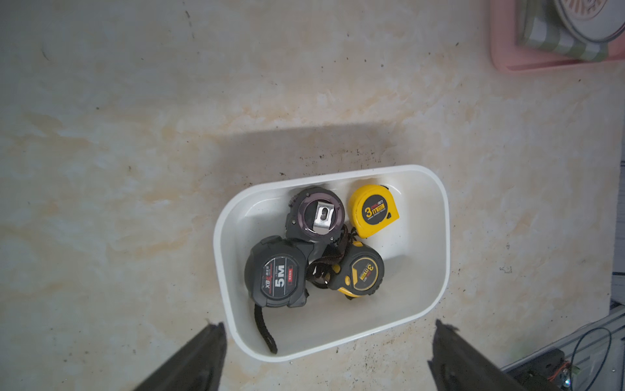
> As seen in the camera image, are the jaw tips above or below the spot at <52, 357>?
The jaw tips appear above the spot at <52, 357> in the camera image.
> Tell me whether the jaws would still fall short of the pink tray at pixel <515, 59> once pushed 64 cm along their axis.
nope
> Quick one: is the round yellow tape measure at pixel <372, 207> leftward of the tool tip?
nope
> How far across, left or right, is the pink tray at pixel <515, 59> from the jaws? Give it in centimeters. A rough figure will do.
Maybe 27 cm to the right.
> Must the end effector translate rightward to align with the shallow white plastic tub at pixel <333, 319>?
yep
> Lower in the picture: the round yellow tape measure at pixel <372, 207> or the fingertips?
The fingertips are lower in the picture.
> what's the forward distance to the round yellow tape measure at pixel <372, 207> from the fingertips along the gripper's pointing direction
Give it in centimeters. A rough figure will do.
Estimated 16 cm.
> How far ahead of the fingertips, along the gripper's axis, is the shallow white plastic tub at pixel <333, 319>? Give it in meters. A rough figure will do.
The shallow white plastic tub at pixel <333, 319> is 0.10 m ahead.
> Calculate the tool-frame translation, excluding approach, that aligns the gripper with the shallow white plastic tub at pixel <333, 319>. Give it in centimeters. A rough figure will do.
The alignment correction needed for the shallow white plastic tub at pixel <333, 319> in gripper coordinates is 1 cm to the right and 13 cm down.
